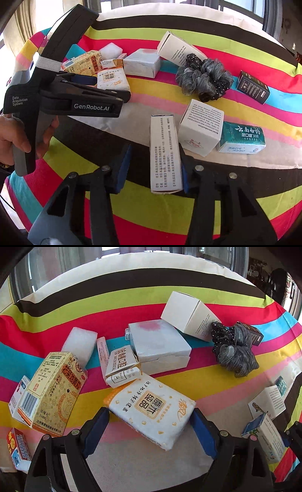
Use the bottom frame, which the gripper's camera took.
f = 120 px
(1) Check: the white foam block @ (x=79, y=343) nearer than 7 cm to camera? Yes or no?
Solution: No
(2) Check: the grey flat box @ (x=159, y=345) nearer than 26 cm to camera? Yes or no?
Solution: Yes
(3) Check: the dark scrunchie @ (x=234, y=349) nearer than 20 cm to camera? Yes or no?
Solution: Yes
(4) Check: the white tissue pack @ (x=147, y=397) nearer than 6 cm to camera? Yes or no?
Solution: No
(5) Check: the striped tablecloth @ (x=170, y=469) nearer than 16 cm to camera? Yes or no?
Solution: Yes
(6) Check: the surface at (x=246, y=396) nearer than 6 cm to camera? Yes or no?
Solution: No
